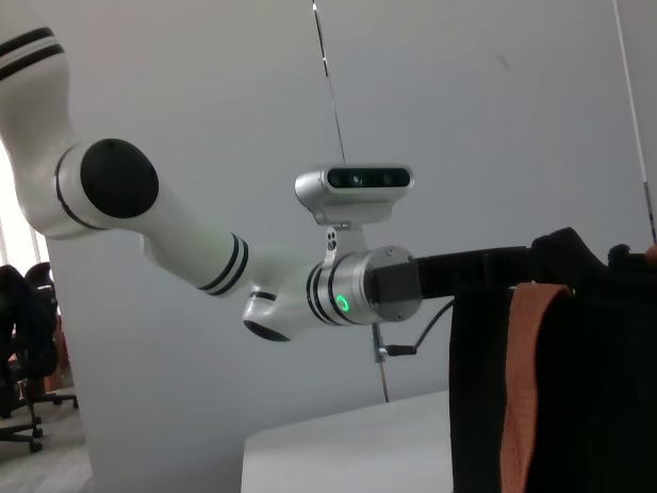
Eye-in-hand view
How far does point <477, 192> sit from point <264, 293> in inches?
Answer: 17.1
How far does point <210, 373> sit from point <455, 38> in inches?
Answer: 21.6
How far does point <59, 179> sit from point <158, 296> in inches?
Answer: 16.5
I want to know how far point <96, 452> is from the camera. Give it in inches.
Answer: 32.7
camera to point <158, 296> longer than camera to point <59, 179>? True or false?
Answer: true
